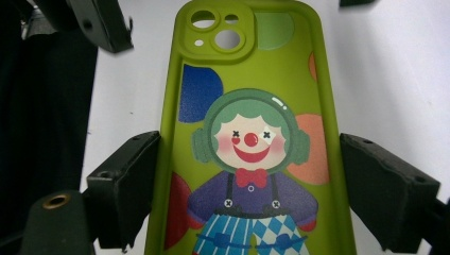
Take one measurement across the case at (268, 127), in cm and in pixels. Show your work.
Physical size ≈ 6.6 cm
Endpoints: (160, 127), (336, 127)
Size in pixels = 336 - 160 = 176 px
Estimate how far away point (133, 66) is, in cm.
19.7
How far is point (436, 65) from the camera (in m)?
0.182
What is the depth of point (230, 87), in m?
0.093
